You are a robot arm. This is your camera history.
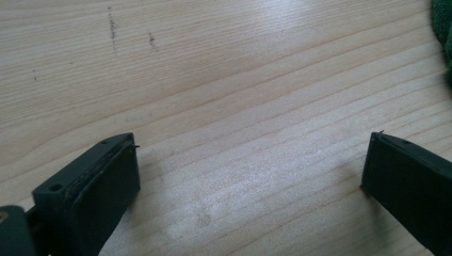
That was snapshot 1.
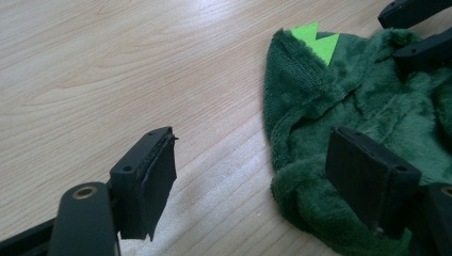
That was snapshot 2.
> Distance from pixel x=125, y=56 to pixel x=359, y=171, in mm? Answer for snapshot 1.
~128 millimeters
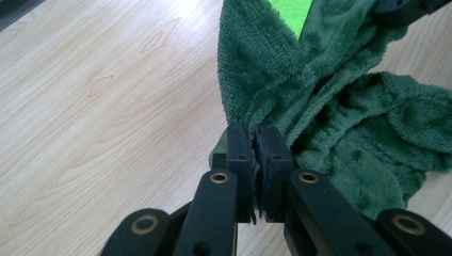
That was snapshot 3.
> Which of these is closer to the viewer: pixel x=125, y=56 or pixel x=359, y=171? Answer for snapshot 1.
pixel x=359, y=171
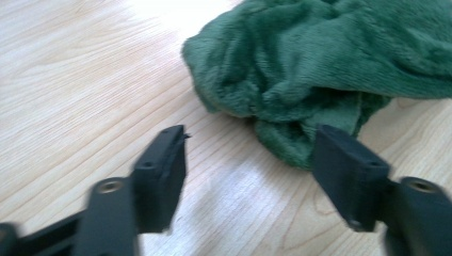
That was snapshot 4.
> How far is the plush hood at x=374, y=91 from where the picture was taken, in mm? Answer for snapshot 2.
~153 millimeters
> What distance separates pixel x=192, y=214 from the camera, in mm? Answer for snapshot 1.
~89 millimeters
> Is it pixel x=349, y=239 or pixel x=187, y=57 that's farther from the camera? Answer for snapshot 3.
pixel x=187, y=57
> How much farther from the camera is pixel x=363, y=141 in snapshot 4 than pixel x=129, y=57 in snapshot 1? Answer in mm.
21 millimeters
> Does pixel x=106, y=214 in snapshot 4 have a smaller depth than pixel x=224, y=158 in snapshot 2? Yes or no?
yes
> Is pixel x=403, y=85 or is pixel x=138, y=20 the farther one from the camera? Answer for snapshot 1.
pixel x=138, y=20
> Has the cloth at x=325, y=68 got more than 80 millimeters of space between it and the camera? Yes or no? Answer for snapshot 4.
yes
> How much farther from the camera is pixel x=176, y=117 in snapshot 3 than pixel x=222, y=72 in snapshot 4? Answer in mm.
90 millimeters
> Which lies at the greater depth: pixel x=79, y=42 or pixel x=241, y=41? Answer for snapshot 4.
pixel x=79, y=42
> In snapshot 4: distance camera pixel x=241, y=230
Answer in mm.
~124 millimeters
